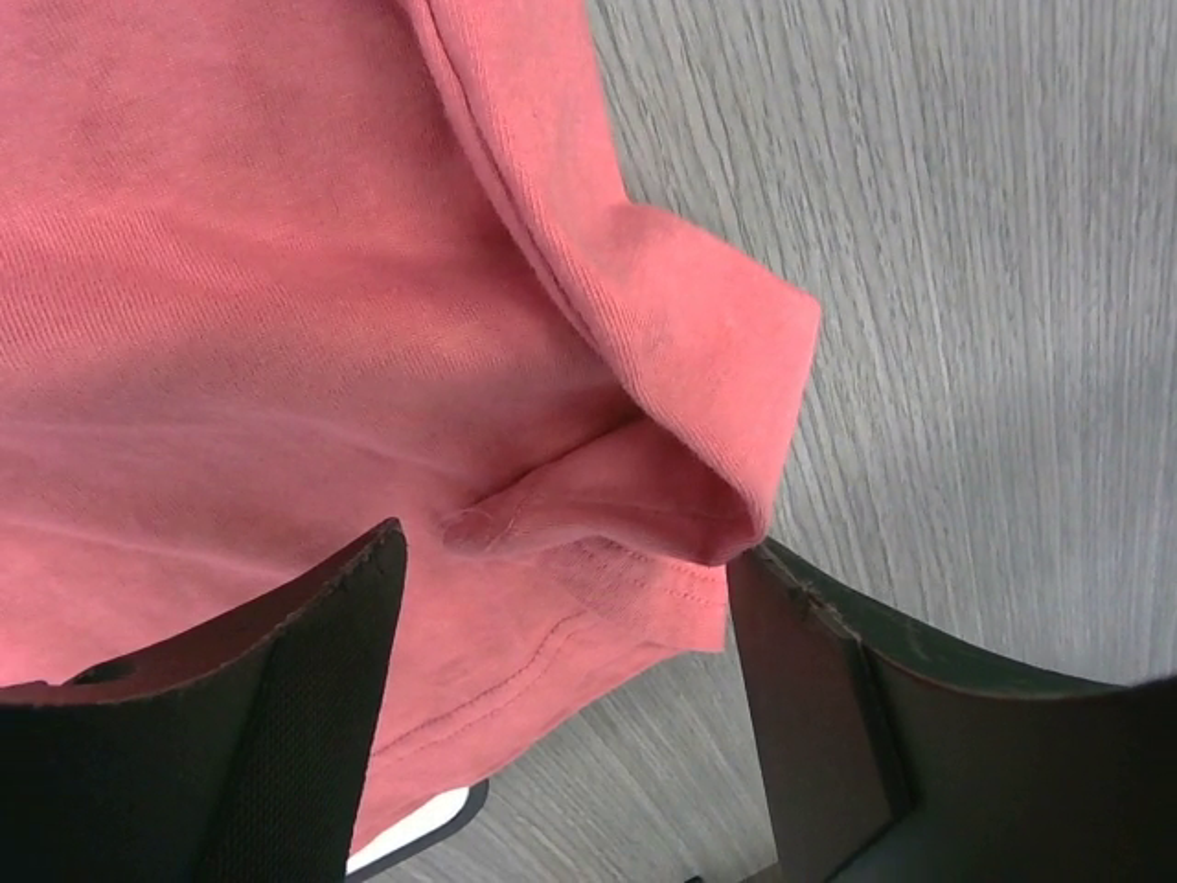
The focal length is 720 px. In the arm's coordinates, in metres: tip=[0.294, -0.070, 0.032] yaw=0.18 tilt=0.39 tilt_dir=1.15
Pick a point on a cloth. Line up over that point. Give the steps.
Cloth: pixel (337, 276)
Going straight down, the gripper lands at: (574, 533)
Error right in the picture ~ -0.039 m
Error up in the picture ~ 0.055 m
Picture right, in the arm's axes = (cos(yaw), sin(yaw)) = (cos(0.18), sin(0.18)) = (0.984, 0.179)
Picture up, in the arm's axes = (-sin(yaw), cos(yaw)) = (-0.179, 0.984)
Move = error right * picture right + error up * picture up = -0.039 * (0.984, 0.179) + 0.055 * (-0.179, 0.984) = (-0.048, 0.047) m
Goal = tip + move = (0.294, -0.070) + (-0.048, 0.047) = (0.246, -0.023) m
Length of the move = sqrt((-0.048)**2 + 0.047**2) = 0.067 m
Lined up already (within 0.02 m)? 0.067 >= 0.02, so no
